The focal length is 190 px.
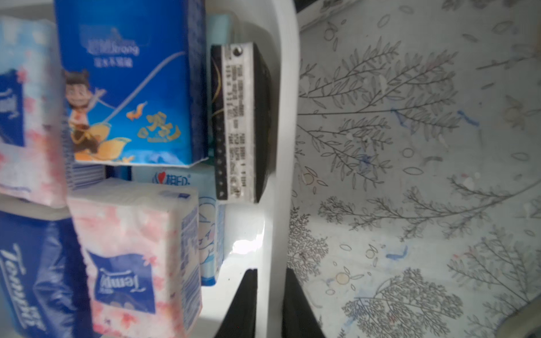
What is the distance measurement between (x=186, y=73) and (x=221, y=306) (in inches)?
6.32

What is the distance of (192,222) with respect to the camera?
95 mm

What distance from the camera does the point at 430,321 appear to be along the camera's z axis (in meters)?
0.14

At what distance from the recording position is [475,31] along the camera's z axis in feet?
0.35

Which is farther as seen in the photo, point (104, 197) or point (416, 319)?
point (416, 319)

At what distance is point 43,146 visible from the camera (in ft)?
0.27

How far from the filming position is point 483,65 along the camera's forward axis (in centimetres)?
10.8

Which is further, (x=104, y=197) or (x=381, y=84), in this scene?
(x=381, y=84)

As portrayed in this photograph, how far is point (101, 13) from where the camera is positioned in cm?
7.2

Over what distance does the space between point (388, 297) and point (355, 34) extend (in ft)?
0.54

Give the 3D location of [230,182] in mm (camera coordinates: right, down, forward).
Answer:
(-18, 5, 85)

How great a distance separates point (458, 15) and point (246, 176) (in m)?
0.14

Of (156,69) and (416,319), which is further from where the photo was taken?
(416,319)

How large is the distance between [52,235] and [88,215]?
26mm

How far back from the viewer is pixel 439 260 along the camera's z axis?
0.420ft

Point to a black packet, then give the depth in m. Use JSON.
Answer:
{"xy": [243, 122], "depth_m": 0.081}

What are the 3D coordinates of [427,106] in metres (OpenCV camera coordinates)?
(0.093, -0.034, 0.115)

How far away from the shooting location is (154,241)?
0.279 ft
